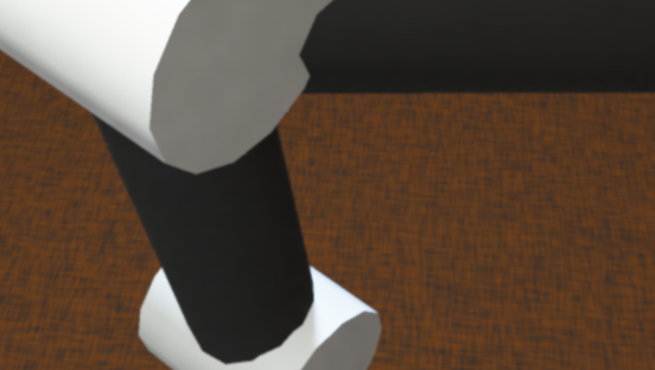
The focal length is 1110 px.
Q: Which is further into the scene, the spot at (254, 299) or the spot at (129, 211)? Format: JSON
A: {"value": "spot at (129, 211)"}
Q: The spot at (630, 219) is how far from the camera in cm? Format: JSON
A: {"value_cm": 192.7}
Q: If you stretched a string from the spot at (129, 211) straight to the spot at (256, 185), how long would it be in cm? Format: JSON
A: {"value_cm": 150.2}
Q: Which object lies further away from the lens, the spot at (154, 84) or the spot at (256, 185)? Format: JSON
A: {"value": "spot at (256, 185)"}
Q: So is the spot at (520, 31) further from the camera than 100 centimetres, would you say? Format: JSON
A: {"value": false}
